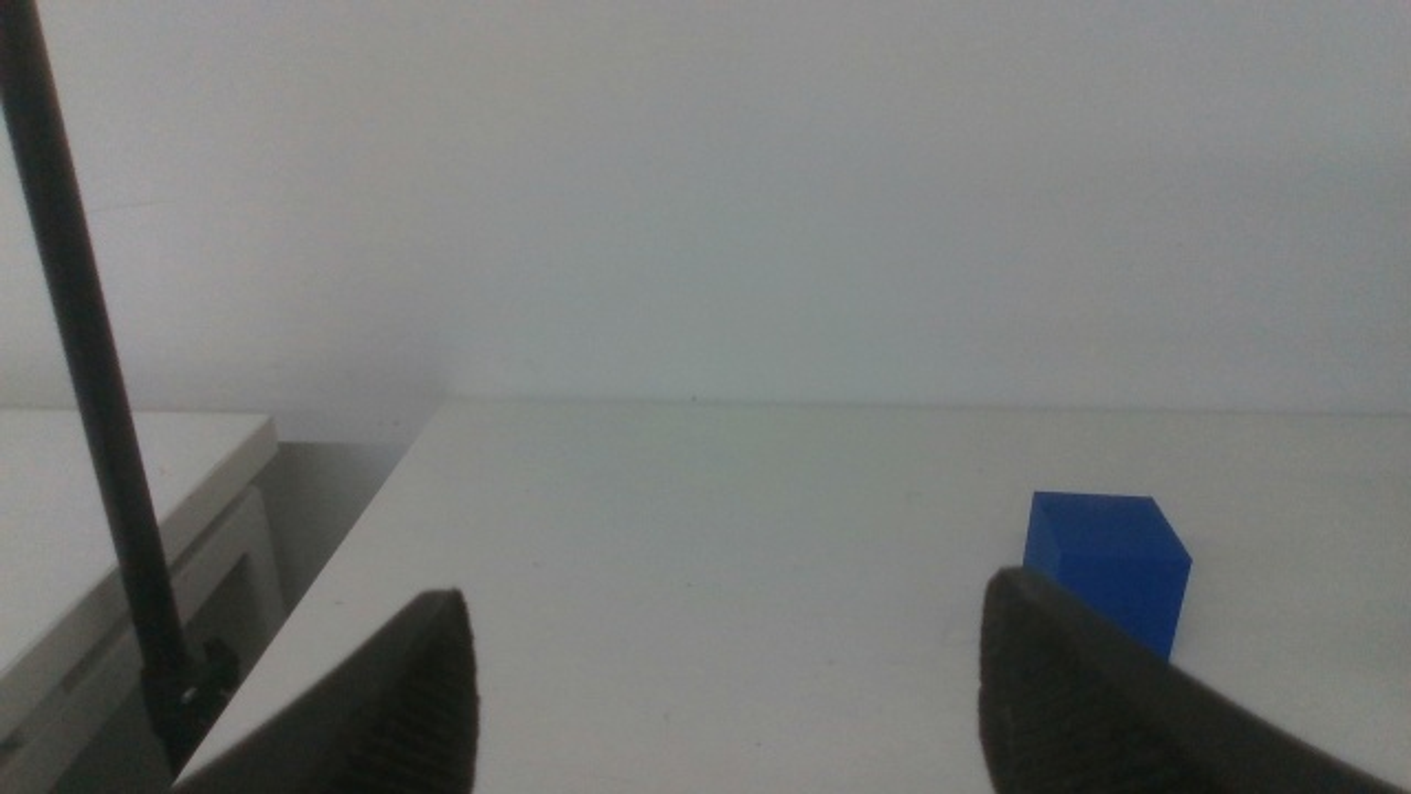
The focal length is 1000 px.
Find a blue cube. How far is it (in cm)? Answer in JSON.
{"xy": [1107, 572], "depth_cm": 39.0}
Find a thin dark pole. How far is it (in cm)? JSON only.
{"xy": [89, 376], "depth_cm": 43.7}
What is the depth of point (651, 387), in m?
0.672
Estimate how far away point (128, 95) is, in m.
0.615
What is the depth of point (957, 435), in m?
0.624
